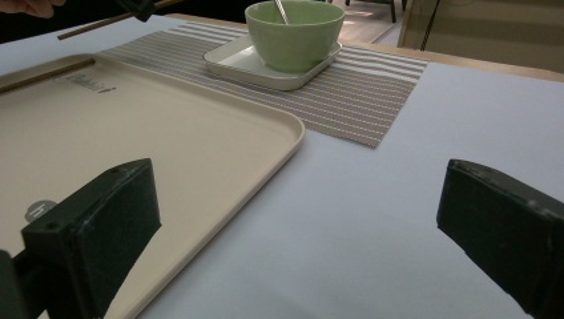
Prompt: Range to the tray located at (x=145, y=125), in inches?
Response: 11.0 in

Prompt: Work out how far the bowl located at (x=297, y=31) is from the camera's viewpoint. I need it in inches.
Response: 12.2 in

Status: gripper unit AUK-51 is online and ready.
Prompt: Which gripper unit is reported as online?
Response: AUK-51

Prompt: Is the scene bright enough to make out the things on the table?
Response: Yes, it's lit well enough

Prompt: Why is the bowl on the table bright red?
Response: It isn't red; it's light green

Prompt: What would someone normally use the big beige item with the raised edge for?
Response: Carrying food or dishes

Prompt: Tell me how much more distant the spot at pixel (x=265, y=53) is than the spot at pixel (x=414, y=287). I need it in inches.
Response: 7.8 in

